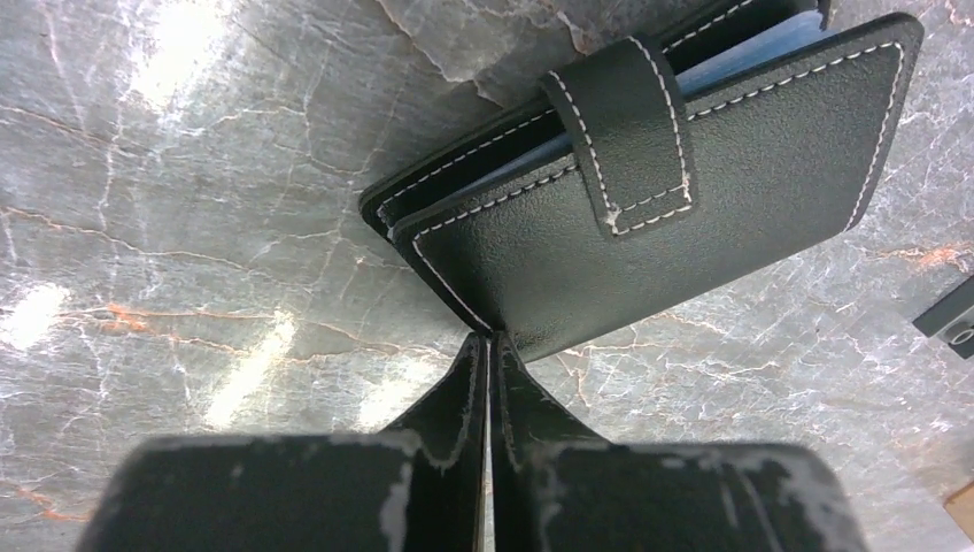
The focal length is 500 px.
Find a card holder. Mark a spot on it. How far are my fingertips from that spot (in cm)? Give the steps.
Where the fingertips would meet: at (488, 340), depth ~ 14.9 cm
Card holder: at (704, 183), depth ~ 10.7 cm
Ahead = object depth - fingertip depth = 10.7 - 14.9 = -4.2 cm
Right of the fingertips ~ 4.7 cm
Down from the fingertips ~ -3.9 cm
Distance = sqrt(ahead**2 + right**2 + down**2) = sqrt((-4.2)**2 + 4.7**2 + (-3.9)**2) = 7.4 cm
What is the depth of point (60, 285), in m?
0.11
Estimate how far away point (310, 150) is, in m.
0.11
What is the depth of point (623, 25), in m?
0.10
